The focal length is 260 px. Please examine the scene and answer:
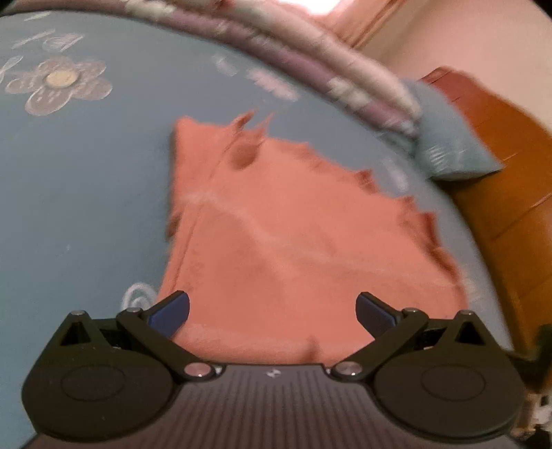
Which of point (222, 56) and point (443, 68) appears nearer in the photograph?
point (222, 56)

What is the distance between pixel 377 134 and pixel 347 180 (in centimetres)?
58.0

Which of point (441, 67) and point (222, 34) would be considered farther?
point (441, 67)

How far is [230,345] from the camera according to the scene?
157mm

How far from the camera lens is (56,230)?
5.31 inches

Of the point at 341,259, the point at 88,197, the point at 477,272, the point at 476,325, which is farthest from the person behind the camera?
the point at 477,272

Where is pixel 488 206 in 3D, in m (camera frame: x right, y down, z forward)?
(0.861, -0.105, 0.760)

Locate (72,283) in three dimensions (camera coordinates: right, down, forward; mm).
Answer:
(-128, 33, 126)

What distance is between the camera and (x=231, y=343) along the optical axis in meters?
0.16

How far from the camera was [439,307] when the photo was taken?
0.32m

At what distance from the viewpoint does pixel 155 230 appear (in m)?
0.18

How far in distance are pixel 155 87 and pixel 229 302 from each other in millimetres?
318

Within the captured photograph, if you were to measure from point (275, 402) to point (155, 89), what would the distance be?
1.262ft

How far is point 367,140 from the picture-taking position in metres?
0.68

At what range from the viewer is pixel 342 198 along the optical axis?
335 millimetres

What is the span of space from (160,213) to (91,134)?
0.401ft

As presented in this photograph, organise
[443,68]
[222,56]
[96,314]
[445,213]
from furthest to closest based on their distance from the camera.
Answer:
[443,68]
[445,213]
[222,56]
[96,314]

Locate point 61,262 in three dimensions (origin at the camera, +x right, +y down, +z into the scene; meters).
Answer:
(-0.140, 0.020, 0.127)

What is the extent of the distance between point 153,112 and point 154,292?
0.743 feet

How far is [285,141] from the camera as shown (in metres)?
0.36

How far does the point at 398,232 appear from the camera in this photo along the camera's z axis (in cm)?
36.8

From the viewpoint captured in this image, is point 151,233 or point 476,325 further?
point 151,233

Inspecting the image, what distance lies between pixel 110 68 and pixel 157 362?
0.42 meters
